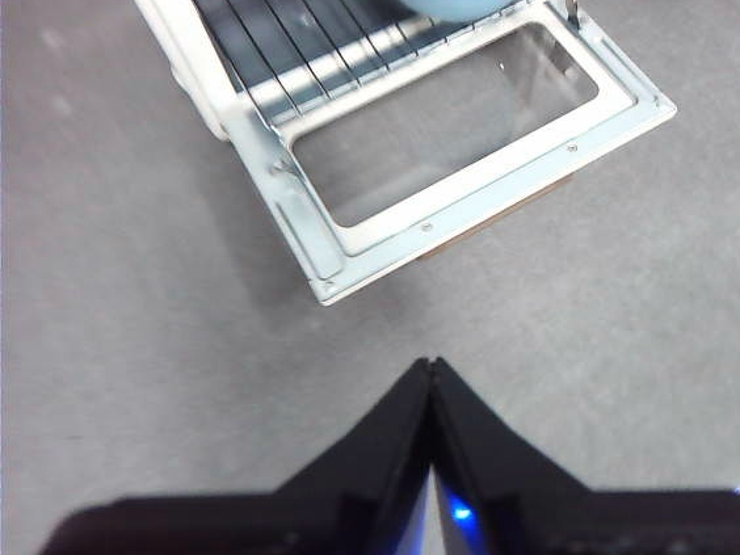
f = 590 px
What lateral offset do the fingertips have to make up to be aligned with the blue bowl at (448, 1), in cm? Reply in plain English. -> Taken left-right from the claw, the blue bowl at (448, 1) is located 1.1 centimetres right.
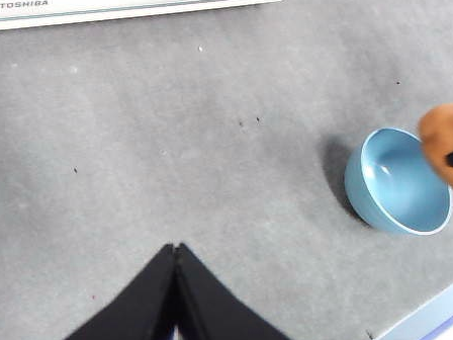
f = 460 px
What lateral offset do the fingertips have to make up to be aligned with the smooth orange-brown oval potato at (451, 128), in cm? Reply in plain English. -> Taken left-right from the claw, the smooth orange-brown oval potato at (451, 128) is located 23.3 centimetres right.
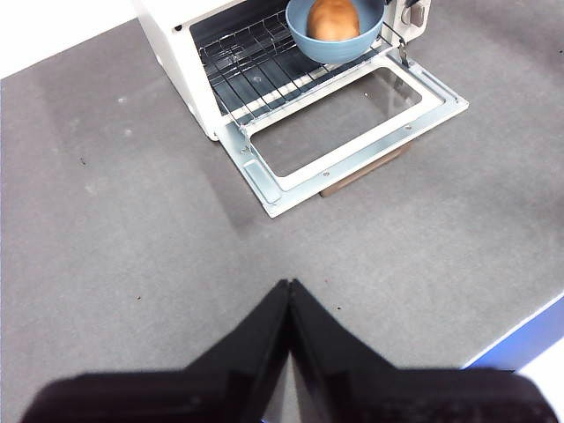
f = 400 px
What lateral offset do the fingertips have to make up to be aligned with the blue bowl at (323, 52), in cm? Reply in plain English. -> Taken left-right from the claw, the blue bowl at (323, 52) is located 4.2 centimetres right.
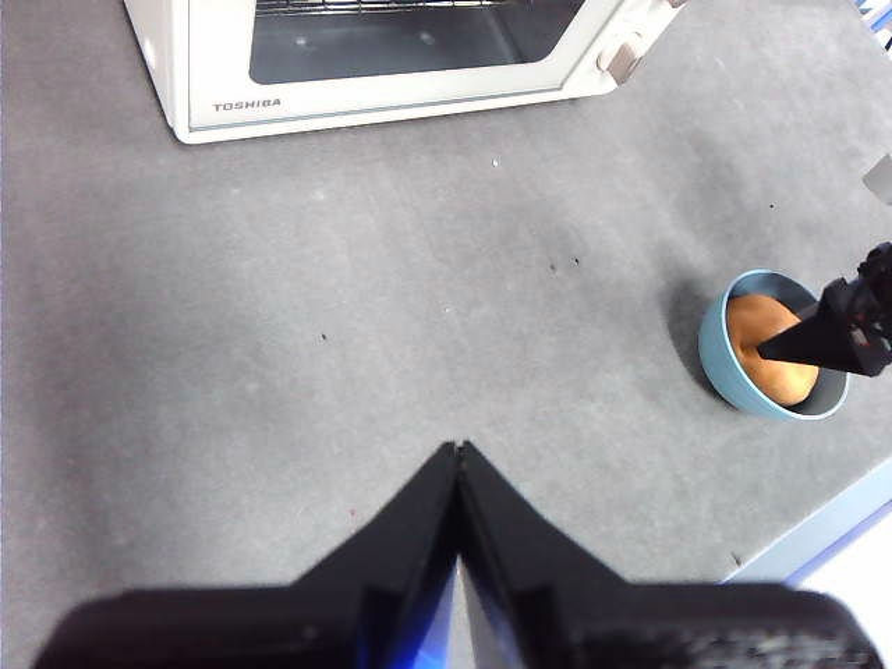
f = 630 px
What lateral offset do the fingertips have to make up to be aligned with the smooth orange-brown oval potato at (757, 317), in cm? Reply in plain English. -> Taken left-right from the claw, the smooth orange-brown oval potato at (757, 317) is located 22.6 centimetres right.
